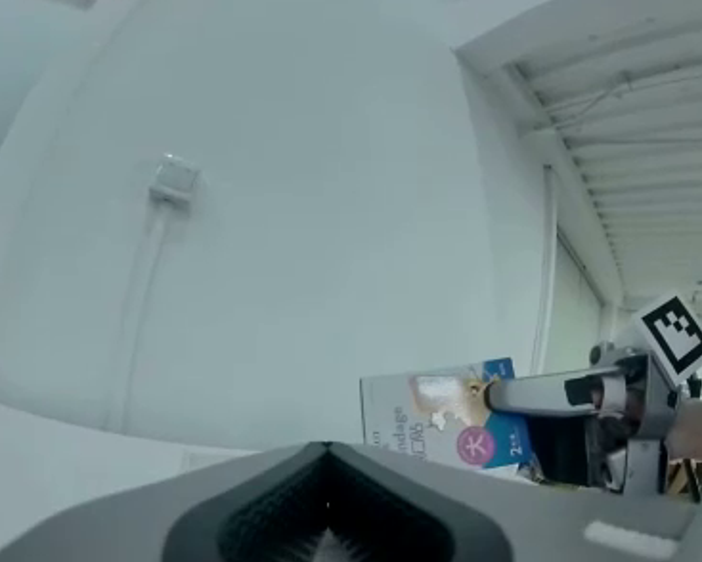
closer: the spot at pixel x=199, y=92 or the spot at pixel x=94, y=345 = The spot at pixel x=94, y=345.
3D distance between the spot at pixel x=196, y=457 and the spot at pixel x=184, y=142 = 60.8 centimeters.
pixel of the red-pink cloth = Red-pink cloth not visible.
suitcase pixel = Not in the image.
